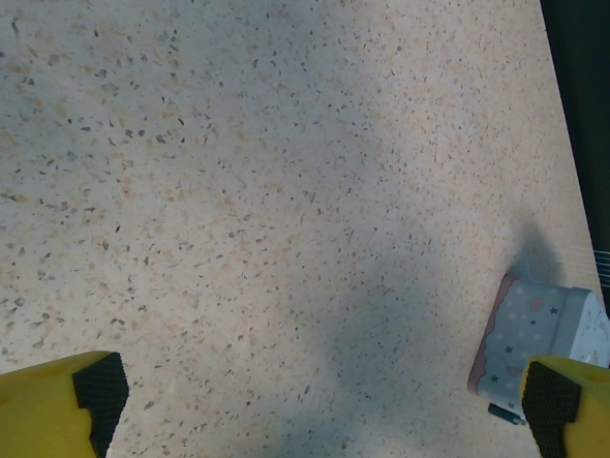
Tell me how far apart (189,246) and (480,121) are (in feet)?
0.87

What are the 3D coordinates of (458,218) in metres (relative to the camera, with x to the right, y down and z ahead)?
(0.126, -0.008, 0.327)

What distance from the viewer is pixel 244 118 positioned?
186 millimetres

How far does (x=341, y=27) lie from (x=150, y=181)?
5.26 inches

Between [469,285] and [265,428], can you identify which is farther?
[469,285]

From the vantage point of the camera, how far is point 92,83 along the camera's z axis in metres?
0.14

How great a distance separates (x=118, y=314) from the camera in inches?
6.36

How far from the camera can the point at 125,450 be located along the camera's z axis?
171mm

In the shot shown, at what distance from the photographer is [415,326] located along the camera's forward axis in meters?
0.31

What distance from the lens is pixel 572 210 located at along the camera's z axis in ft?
1.72

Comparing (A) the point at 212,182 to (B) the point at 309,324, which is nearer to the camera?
(A) the point at 212,182

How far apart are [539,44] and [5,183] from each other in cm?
44.6

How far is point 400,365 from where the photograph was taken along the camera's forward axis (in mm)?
301

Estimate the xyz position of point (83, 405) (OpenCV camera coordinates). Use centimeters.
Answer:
(-4.4, 3.5, 8.1)

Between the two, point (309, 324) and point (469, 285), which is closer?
point (309, 324)

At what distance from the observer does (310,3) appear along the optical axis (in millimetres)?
201

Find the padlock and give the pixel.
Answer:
(506,413)

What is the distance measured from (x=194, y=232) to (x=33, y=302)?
0.210ft
